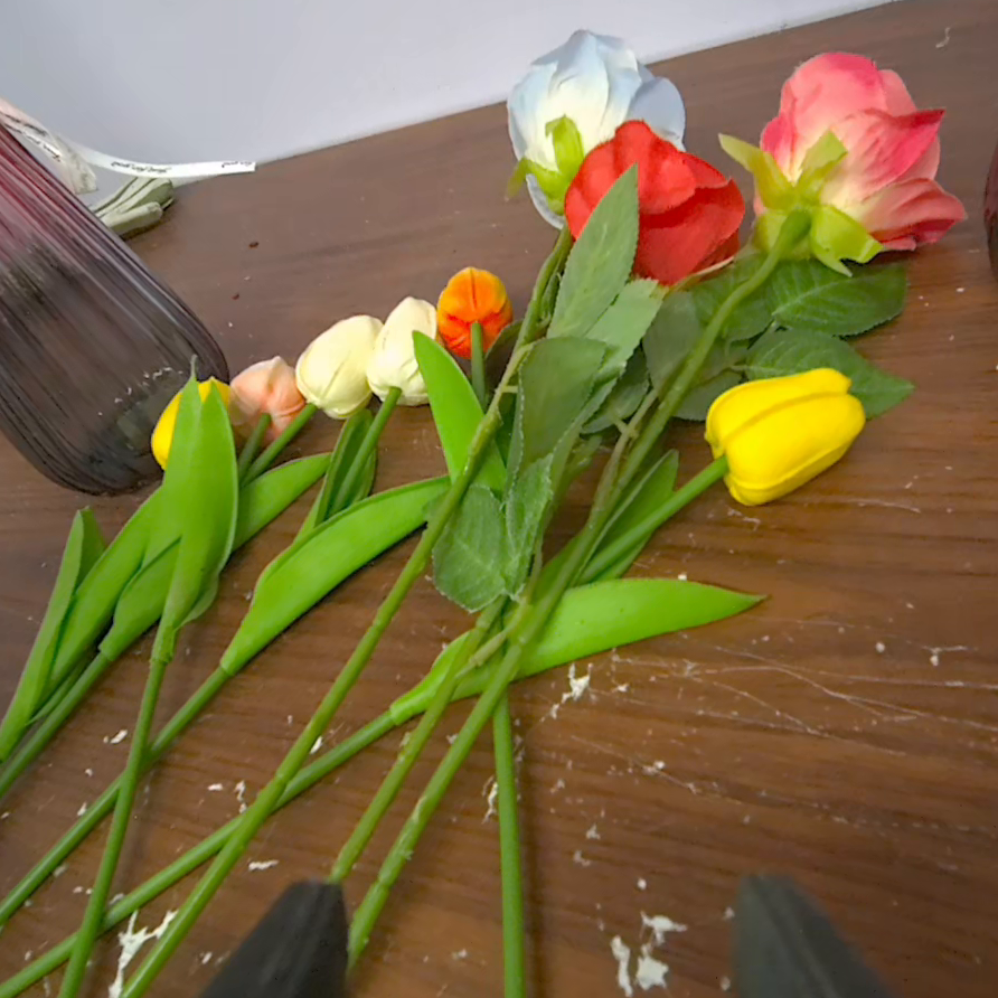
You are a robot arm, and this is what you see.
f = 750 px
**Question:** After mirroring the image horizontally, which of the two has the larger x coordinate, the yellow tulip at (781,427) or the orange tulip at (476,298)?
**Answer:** The orange tulip.

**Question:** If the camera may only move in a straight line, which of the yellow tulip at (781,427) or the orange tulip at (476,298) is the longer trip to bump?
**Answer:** The orange tulip.

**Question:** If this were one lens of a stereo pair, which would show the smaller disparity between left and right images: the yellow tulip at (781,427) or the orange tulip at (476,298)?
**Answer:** The orange tulip.

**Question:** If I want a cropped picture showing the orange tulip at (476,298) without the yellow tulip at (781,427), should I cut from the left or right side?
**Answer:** Right.

